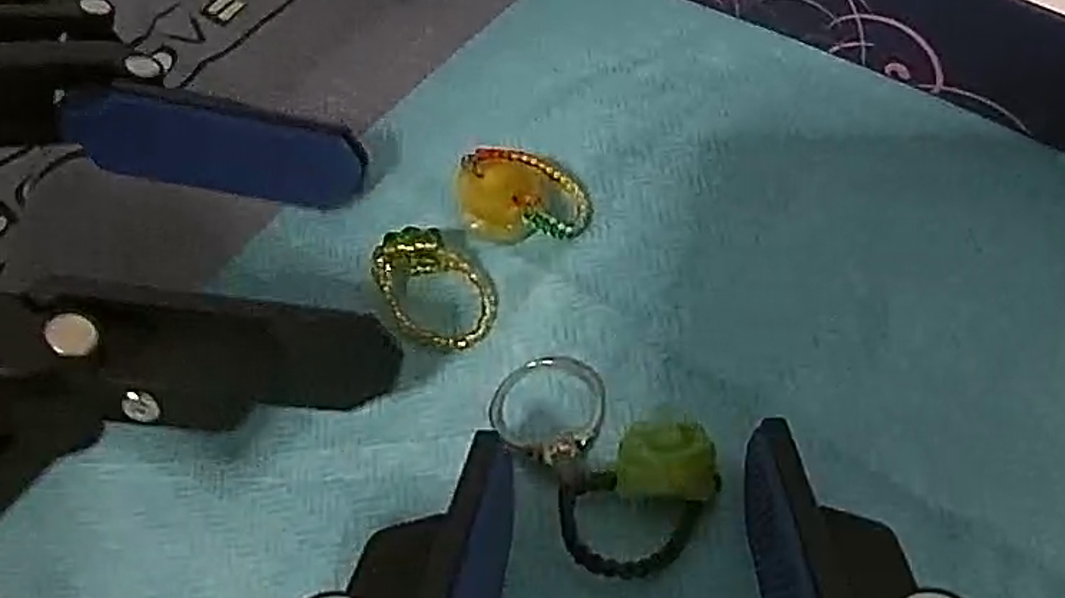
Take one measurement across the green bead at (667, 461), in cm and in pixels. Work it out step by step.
True size ~ 1.4 cm
Endpoints: (616, 461), (716, 461)
Apparent size = 716 - 616 = 100 px
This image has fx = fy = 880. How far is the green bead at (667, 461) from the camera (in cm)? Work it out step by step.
Depth = focal length * true size / apparent size = 880 * 1.4 / 100 = 12.3 cm
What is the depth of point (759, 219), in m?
0.157
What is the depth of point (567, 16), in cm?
20.4
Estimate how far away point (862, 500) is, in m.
0.121
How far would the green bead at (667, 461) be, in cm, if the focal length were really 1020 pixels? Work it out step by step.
Depth = focal length * true size / apparent size = 1020 * 1.4 / 100 = 14.3 cm
